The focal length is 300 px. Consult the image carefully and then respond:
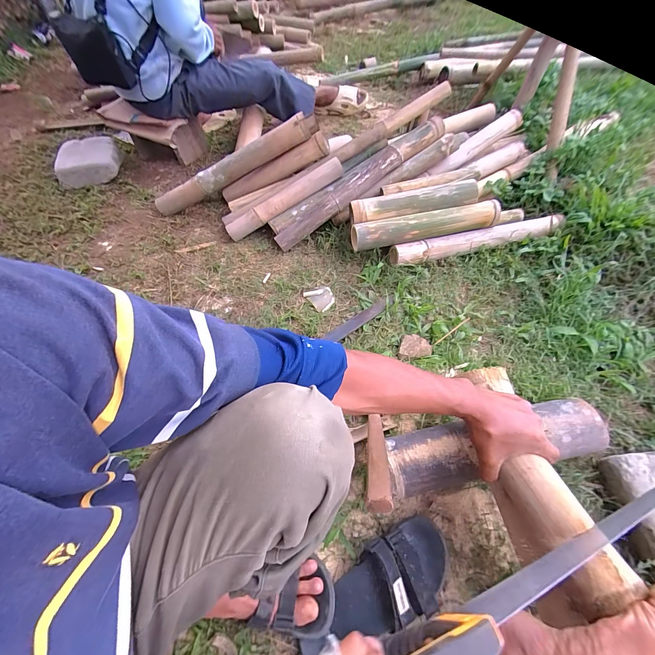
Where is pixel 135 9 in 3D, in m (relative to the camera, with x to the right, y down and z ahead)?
(-0.572, -0.948, 0.880)

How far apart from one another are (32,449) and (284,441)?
0.446 feet

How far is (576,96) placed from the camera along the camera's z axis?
3.650 feet

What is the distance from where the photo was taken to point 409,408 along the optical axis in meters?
0.367

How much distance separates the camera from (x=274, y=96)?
1.243m

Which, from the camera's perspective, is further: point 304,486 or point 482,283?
point 482,283

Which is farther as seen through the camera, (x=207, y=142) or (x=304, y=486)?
(x=207, y=142)

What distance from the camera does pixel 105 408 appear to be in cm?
19.3

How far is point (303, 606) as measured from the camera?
0.460 meters

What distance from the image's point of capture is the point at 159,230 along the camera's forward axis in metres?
0.993

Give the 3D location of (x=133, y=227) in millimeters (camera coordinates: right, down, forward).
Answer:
(-670, -344, 1022)

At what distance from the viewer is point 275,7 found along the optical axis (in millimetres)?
1609

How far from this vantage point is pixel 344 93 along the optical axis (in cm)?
130.6

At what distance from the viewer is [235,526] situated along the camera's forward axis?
20.7cm

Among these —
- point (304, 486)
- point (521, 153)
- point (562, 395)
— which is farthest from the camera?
point (521, 153)

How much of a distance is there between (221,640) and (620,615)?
1.732ft

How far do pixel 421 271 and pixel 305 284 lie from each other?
33.6 centimetres

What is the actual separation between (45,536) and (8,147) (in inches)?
78.26

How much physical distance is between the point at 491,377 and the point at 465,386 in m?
0.136

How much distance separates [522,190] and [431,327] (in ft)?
1.898

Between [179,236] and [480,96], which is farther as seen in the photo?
[480,96]

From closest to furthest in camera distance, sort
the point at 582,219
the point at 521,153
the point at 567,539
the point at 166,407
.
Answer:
the point at 166,407 < the point at 567,539 < the point at 582,219 < the point at 521,153

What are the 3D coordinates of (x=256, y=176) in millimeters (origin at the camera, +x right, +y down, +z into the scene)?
(-251, -534, 1046)
